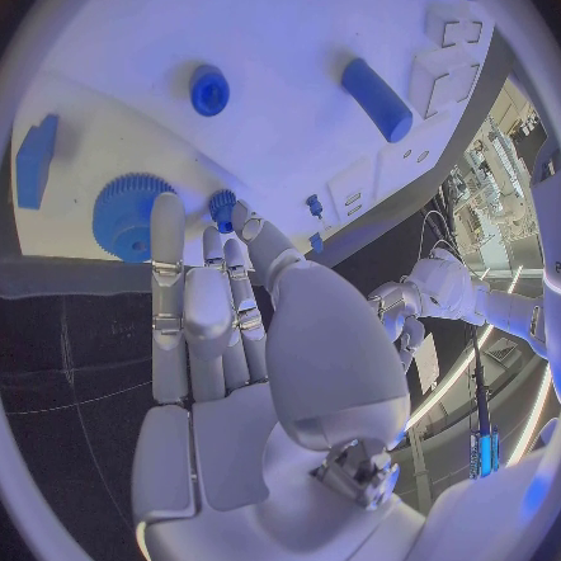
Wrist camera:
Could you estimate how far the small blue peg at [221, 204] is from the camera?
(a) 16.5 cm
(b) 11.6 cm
b
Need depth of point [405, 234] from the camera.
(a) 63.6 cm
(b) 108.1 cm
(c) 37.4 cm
a
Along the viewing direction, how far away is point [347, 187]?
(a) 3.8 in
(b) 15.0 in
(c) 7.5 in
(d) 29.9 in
c
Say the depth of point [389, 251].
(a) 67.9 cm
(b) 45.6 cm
a
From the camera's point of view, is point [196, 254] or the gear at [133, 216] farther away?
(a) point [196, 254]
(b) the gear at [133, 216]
a
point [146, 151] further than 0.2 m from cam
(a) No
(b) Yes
a
